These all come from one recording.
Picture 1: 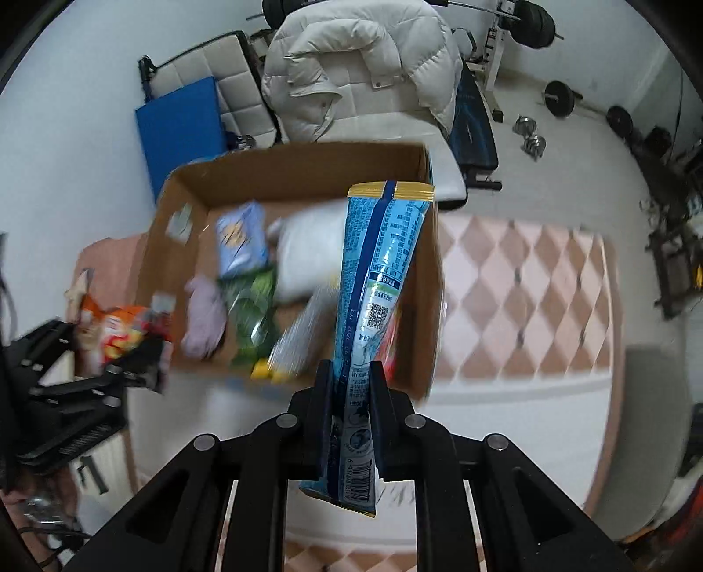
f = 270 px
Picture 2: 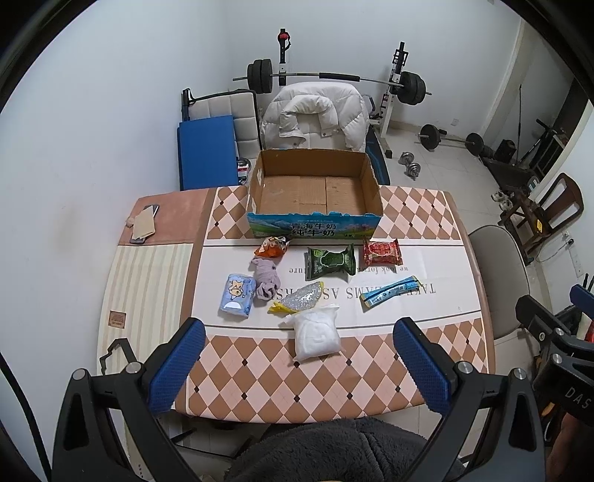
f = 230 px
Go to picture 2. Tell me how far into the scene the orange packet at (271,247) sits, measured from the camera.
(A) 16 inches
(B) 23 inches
B
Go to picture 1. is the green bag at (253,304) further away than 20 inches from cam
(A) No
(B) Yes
A
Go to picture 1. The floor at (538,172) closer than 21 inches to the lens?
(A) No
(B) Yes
A
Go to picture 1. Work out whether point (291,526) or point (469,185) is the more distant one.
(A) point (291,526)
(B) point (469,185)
B
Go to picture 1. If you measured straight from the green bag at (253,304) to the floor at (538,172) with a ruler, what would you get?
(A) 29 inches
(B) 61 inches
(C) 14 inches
B
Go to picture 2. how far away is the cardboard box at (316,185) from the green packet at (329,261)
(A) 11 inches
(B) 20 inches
A
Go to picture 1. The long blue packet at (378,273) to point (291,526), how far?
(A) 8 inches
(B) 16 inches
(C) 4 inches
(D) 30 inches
B
